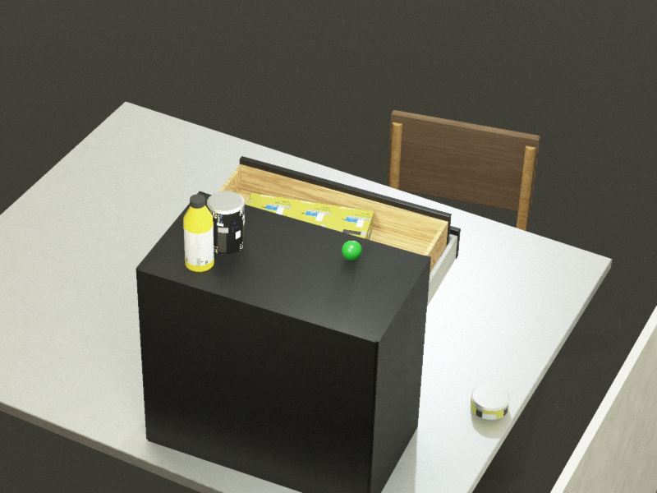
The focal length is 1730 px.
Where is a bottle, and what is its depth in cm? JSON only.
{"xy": [198, 235], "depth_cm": 333.2}
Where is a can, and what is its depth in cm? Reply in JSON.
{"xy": [227, 222], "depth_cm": 337.4}
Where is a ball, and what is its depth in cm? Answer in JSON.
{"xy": [351, 251], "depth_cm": 339.9}
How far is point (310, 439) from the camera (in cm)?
347.2
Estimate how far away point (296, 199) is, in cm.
369.8
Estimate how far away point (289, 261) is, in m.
3.419
